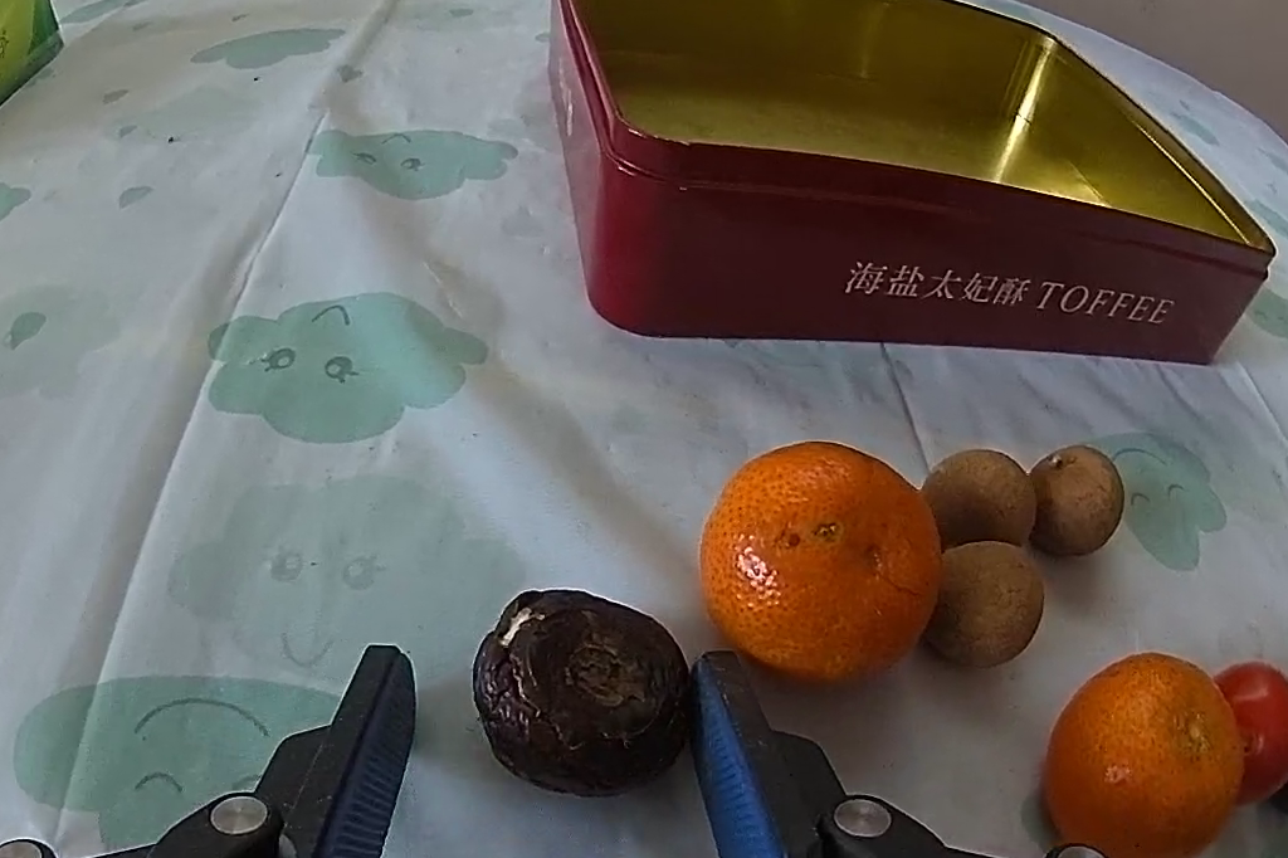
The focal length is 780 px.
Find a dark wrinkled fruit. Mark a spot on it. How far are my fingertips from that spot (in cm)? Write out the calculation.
Where the fingertips would meet: pixel (547, 668), depth ~ 13.1 cm
Dark wrinkled fruit: pixel (581, 685), depth ~ 10.6 cm
Ahead = object depth - fingertip depth = 10.6 - 13.1 = -2.5 cm
Right of the fingertips ~ 0.5 cm
Down from the fingertips ~ -0.4 cm
Straight-line distance = sqrt(ahead**2 + right**2 + down**2) = sqrt((-2.5)**2 + 0.5**2 + (-0.4)**2) = 2.6 cm
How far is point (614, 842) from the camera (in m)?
0.112
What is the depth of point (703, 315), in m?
0.176
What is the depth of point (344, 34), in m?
0.298
